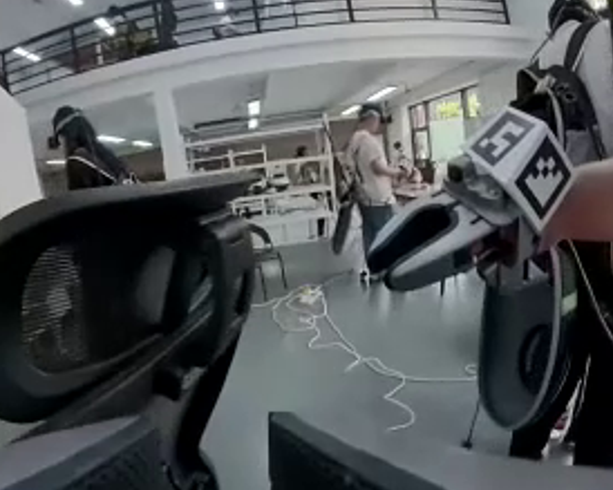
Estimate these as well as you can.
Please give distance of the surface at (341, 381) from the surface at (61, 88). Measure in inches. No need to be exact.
189

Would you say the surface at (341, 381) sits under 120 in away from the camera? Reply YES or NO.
YES

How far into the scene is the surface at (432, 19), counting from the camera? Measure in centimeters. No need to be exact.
384

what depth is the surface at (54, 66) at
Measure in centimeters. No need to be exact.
364

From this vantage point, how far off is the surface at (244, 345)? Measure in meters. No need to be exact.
1.93

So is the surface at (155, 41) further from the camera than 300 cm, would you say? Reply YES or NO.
YES

